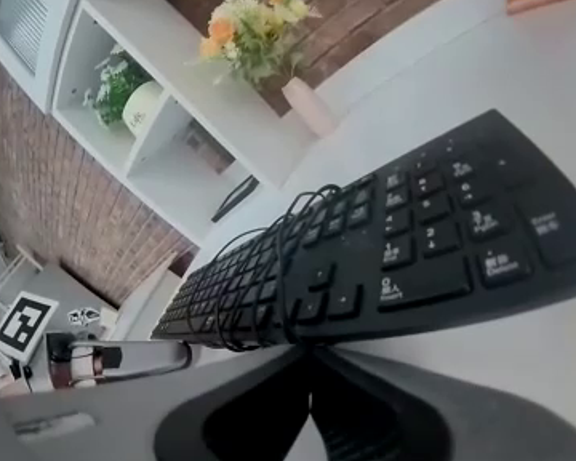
the point at 255,146 distance from lens (cm) = 42.2
the point at 335,164 distance from lens (cm) = 33.4
the point at 264,106 distance from lens (cm) = 52.1
the point at 399,39 distance from lens (cm) = 38.0
